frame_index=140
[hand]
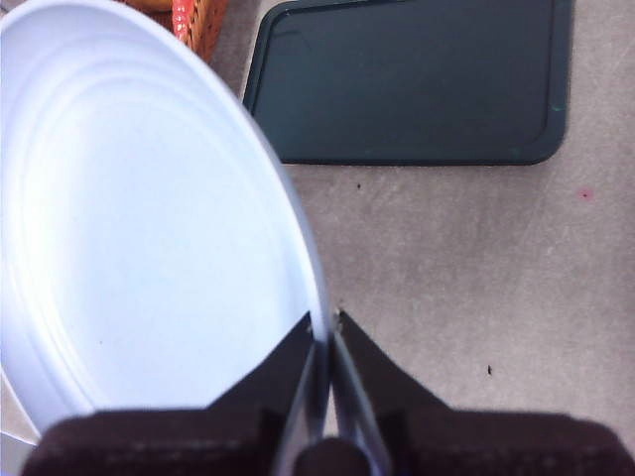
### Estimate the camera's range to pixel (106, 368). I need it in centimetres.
Measured from the camera, pixel (106, 368) is 21.1 cm away.

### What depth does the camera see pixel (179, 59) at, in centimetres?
Pixel (179, 59) lies at roughly 13.5 cm from the camera.

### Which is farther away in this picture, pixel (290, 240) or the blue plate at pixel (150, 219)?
Measured from the camera, the farther of pixel (290, 240) and the blue plate at pixel (150, 219) is the blue plate at pixel (150, 219).

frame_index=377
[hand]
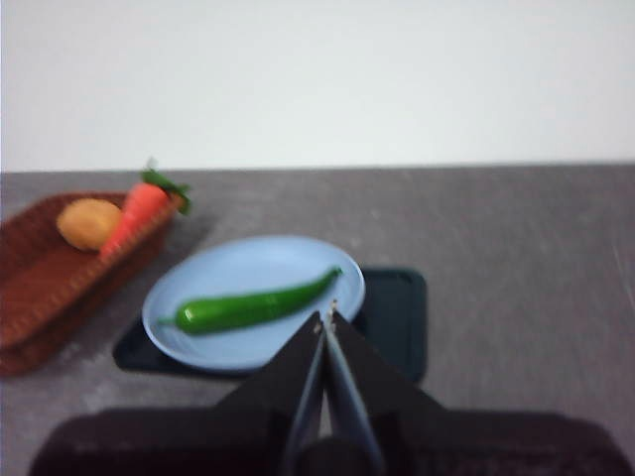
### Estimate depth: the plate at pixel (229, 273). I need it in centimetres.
The camera is separated from the plate at pixel (229, 273) by 48.0 cm.

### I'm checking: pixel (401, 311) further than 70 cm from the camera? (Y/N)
N

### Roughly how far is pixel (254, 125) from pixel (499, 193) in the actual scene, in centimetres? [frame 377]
The real-world distance between pixel (254, 125) and pixel (499, 193) is approximately 40.5 cm.

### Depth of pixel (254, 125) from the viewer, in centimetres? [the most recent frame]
The range from the camera to pixel (254, 125) is 75.4 cm.

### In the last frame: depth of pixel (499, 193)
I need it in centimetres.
Seen from the camera, pixel (499, 193) lies at a depth of 62.2 cm.

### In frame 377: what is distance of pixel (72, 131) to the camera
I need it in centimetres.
By my estimate, pixel (72, 131) is 81.3 cm from the camera.

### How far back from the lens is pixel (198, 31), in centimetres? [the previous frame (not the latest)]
The range from the camera to pixel (198, 31) is 39.4 cm.

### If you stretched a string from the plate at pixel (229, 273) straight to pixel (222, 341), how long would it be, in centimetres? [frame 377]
The distance separating the plate at pixel (229, 273) and pixel (222, 341) is roughly 10.5 cm.

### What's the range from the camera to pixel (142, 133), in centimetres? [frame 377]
The distance between the lens and pixel (142, 133) is 79.4 cm.

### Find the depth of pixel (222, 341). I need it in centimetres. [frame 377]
Pixel (222, 341) appears at a camera distance of 39.0 cm.

